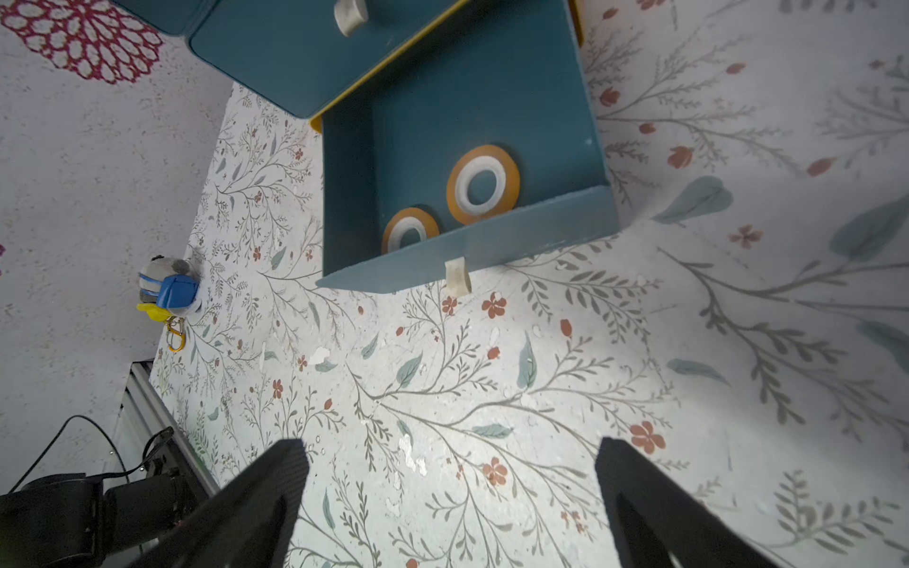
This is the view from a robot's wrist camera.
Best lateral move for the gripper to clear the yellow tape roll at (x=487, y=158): left.
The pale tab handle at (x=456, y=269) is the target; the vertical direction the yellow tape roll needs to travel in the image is down.
